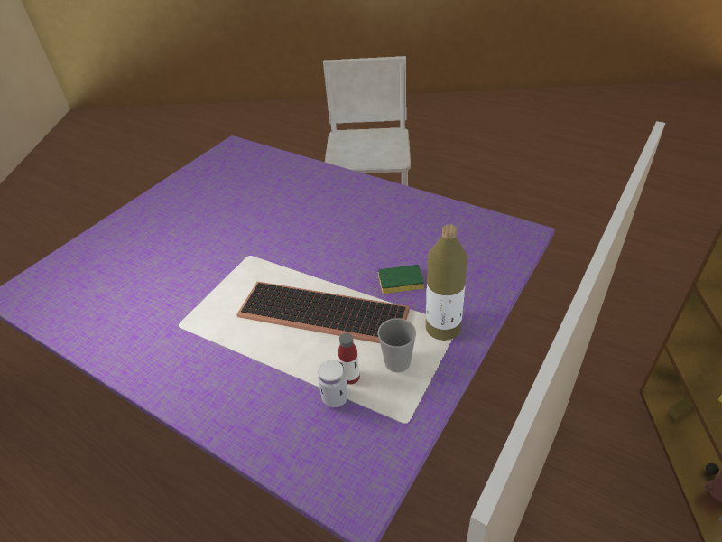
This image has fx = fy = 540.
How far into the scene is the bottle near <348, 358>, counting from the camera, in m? 1.17
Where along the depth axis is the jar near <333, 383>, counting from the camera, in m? 1.13
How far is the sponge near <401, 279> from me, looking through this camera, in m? 1.45
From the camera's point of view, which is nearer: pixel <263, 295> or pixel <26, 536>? pixel <263, 295>
